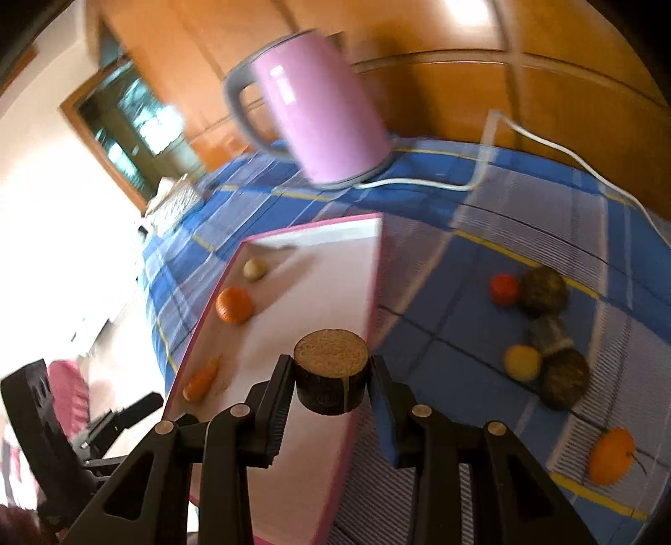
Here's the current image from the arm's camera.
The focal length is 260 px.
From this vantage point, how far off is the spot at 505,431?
6.0 cm
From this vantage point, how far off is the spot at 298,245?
30.7 cm
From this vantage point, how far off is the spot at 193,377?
22.8 cm
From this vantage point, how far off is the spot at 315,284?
26.0 cm
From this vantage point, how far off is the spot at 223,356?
25.2 cm
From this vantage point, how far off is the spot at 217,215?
52.9 cm
